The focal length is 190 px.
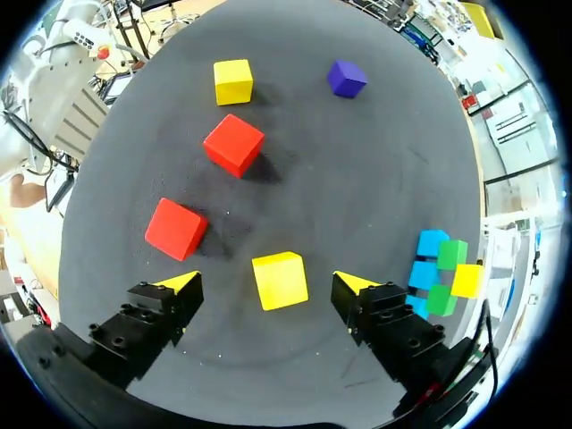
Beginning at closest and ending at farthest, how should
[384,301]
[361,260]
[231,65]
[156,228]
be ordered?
[384,301], [156,228], [231,65], [361,260]

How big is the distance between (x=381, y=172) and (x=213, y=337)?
0.710 feet

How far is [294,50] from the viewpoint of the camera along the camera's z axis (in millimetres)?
171

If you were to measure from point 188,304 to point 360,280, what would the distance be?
3.60 inches

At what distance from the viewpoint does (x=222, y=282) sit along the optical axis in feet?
0.425

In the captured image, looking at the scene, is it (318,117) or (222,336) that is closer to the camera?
(222,336)

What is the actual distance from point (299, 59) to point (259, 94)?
3.24 inches

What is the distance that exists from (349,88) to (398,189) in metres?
0.120

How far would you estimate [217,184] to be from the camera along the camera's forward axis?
0.137 m

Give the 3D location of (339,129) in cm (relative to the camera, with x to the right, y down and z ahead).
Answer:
(6.3, -7.6, 16.3)

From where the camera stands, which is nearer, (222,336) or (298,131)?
(222,336)

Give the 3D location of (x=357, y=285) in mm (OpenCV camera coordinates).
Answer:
(42, 39, 84)

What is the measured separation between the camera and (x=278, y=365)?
0.415ft

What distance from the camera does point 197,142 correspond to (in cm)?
13.8

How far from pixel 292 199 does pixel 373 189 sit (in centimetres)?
8.2

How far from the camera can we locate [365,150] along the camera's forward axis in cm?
16.6

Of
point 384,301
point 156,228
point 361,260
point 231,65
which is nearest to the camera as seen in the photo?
point 384,301

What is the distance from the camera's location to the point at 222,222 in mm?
135

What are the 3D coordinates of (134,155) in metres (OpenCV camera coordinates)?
(-0.121, -0.046, 0.127)

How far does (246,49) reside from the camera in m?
0.159

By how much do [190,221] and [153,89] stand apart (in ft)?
0.504

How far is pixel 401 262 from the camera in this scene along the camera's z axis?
16.0 centimetres
